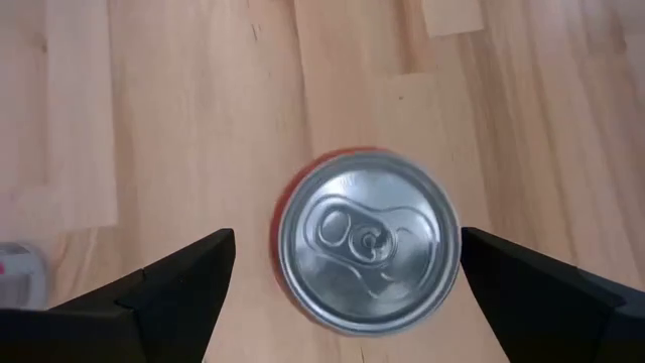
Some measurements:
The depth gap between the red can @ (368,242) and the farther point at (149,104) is 13.3 cm.
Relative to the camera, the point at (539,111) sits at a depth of 22.8 cm.
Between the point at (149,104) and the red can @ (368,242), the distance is 20.5 cm.
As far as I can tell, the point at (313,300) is 9.8 cm from the camera.
